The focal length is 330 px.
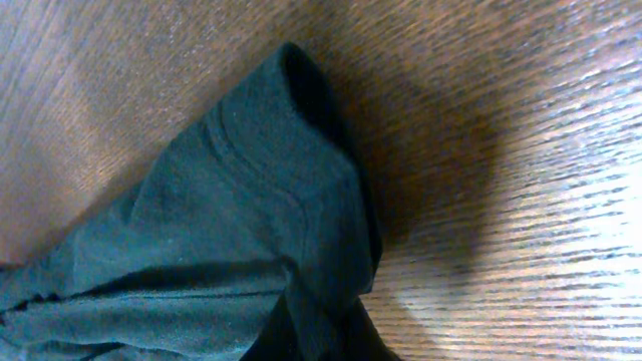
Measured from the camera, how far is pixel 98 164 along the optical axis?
0.13 meters

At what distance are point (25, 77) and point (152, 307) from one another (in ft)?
0.36

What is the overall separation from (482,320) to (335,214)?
0.150 ft

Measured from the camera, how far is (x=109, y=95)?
109 mm

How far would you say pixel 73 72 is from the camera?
4.45 inches

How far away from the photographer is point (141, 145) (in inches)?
4.47

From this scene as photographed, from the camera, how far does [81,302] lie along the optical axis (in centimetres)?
17.9

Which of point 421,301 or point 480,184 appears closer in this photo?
point 480,184

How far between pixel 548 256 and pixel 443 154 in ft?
0.10

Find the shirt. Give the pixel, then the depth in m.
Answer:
(251, 191), 0.092 m

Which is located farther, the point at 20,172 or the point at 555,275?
the point at 20,172

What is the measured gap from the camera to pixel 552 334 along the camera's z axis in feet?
0.24

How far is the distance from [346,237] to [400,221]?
0.045 ft

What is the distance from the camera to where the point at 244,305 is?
11.6cm

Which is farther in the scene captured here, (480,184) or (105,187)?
(105,187)

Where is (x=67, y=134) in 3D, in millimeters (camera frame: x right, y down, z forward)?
(-103, -18, 133)

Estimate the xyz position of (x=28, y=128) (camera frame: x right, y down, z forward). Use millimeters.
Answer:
(-131, -23, 146)

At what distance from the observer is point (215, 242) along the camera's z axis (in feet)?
0.36
